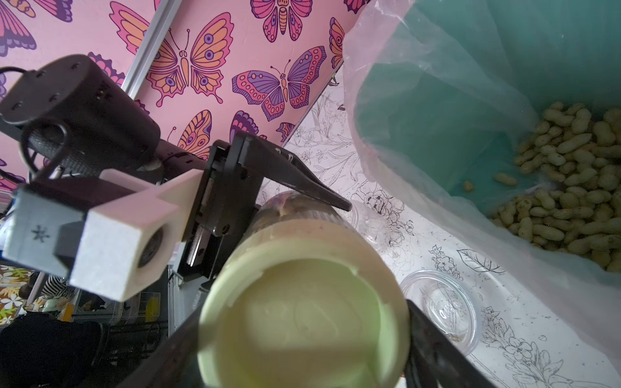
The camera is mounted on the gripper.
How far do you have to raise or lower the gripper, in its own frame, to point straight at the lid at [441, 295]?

Down 18.3 cm.

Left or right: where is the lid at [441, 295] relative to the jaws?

Right.

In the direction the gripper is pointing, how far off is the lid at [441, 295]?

16.0 cm.

